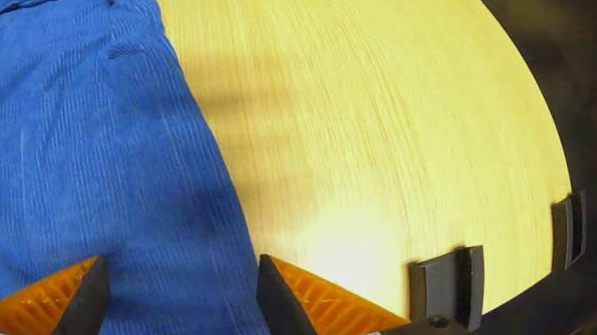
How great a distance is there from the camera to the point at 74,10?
20.8 cm

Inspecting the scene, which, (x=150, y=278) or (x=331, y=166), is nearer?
(x=150, y=278)

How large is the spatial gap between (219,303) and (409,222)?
5.02 inches

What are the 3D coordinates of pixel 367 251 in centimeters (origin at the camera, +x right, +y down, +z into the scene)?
(4.5, 5.7, 19.0)

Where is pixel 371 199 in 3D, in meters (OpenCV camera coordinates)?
(0.047, 0.023, 0.200)

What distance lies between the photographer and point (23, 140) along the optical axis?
15.8cm

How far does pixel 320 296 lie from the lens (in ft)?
0.399

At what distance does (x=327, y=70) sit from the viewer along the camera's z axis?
0.737 feet

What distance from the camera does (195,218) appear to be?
172mm

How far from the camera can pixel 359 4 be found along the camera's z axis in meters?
0.258

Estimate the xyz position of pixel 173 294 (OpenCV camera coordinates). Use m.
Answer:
(-0.062, 0.080, 0.154)

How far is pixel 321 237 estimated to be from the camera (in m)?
0.188

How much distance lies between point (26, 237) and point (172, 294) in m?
0.101

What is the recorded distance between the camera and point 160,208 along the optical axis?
169 mm

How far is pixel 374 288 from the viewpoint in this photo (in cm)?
18.5

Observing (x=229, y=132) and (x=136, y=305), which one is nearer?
(x=136, y=305)

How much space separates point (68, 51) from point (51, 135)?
8.7 centimetres

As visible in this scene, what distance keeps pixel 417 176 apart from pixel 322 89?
0.094 meters

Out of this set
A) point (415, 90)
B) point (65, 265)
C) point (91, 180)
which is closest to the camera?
point (65, 265)

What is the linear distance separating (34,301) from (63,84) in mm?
183

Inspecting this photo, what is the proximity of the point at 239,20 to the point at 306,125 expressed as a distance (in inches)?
4.50

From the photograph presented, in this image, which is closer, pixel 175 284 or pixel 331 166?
pixel 175 284

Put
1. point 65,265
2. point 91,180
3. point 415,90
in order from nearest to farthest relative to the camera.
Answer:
point 65,265 < point 91,180 < point 415,90
